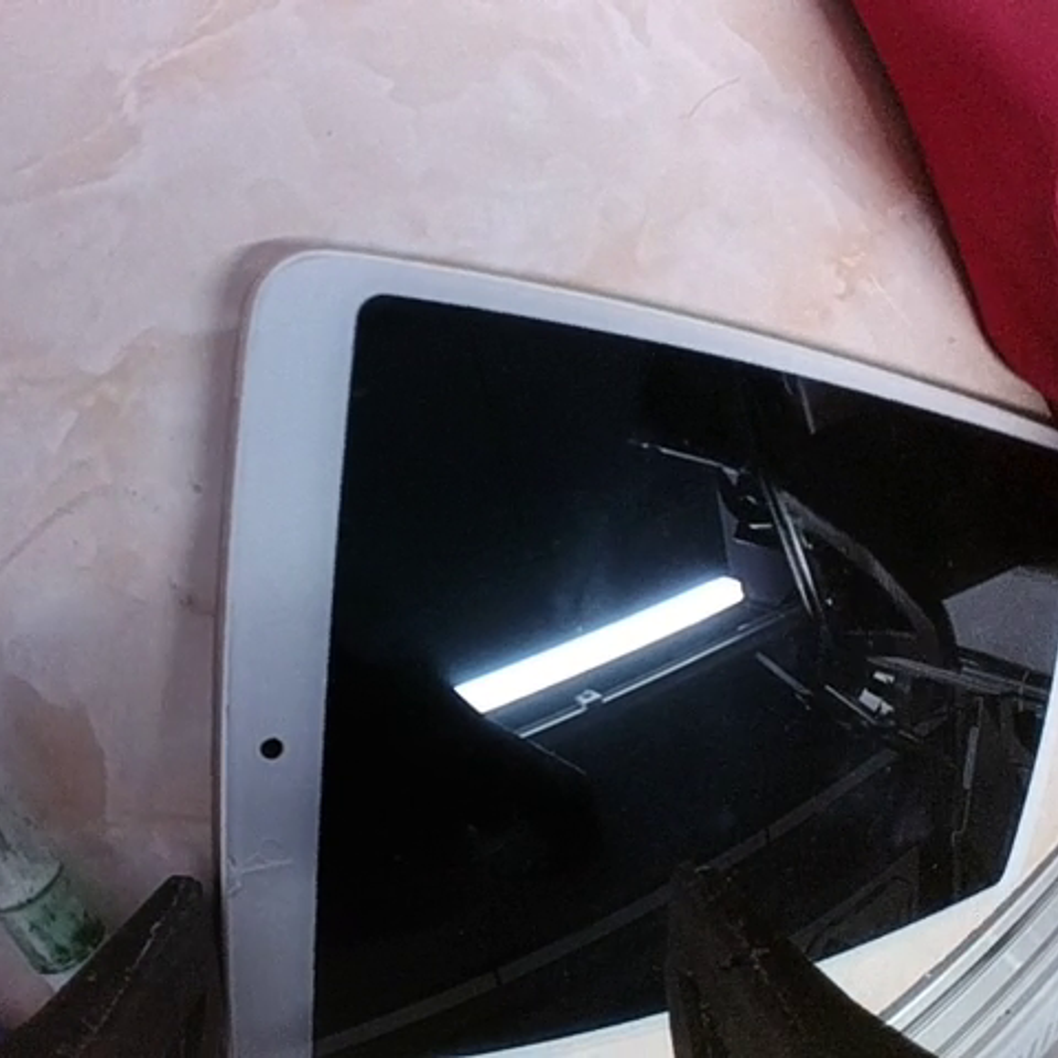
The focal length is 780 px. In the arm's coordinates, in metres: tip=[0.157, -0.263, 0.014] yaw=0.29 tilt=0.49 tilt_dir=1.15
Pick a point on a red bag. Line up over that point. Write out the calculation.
Red bag: at (1017, 89)
Where the gripper would land: (428, 893)
Offset right in the picture ≈ 0.105 m
Offset up in the picture ≈ 0.126 m
Picture right, in the arm's axes = (cos(yaw), sin(yaw)) = (cos(0.29), sin(0.29)) = (0.958, 0.286)
Picture up, in the arm's axes = (-sin(yaw), cos(yaw)) = (-0.286, 0.958)
Move = offset right × picture right + offset up × picture up = 0.105 × (0.958, 0.286) + 0.126 × (-0.286, 0.958) = (0.065, 0.151) m
Target = tip + move = (0.157, -0.263) + (0.065, 0.151) = (0.222, -0.112) m
Distance to move = √(0.065² + 0.151²) = 0.164 m
Lined up before moving (within 0.02 m)? 0.164 ≥ 0.02, so no
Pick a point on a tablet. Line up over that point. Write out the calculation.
Tablet: at (616, 594)
Where the gripper would land: (428, 893)
Offset right in the picture ≈ 0.028 m
Offset up in the picture ≈ 0.040 m
Picture right, in the arm's axes = (cos(yaw), sin(yaw)) = (cos(0.29), sin(0.29)) = (0.958, 0.286)
Picture up, in the arm's axes = (-sin(yaw), cos(yaw)) = (-0.286, 0.958)
Move = offset right × picture right + offset up × picture up = 0.028 × (0.958, 0.286) + 0.040 × (-0.286, 0.958) = (0.015, 0.046) m
Target = tip + move = (0.157, -0.263) + (0.015, 0.046) = (0.172, -0.217) m
Distance to move = √(0.015² + 0.046²) = 0.048 m
Lined up before moving (within 0.02 m)? 0.048 ≥ 0.02, so no
